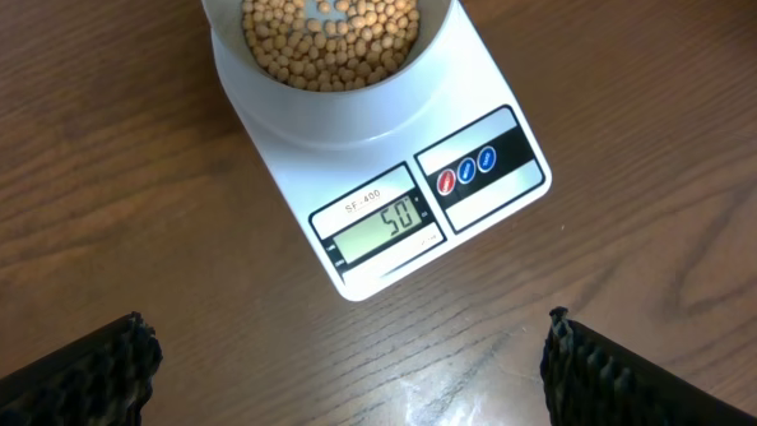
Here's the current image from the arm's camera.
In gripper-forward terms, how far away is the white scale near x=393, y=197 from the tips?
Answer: Roughly 153 mm.
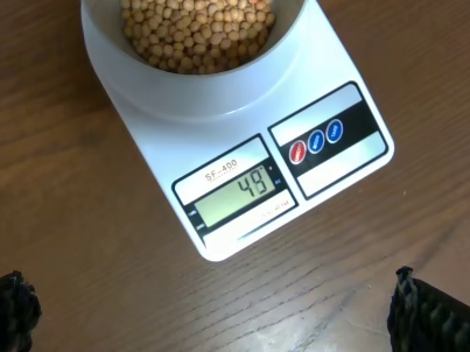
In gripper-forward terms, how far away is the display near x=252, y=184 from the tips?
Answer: Roughly 149 mm.
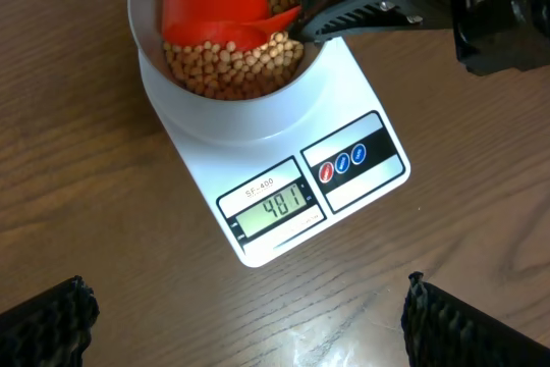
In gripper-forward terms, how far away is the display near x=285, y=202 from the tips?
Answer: Roughly 148 mm.
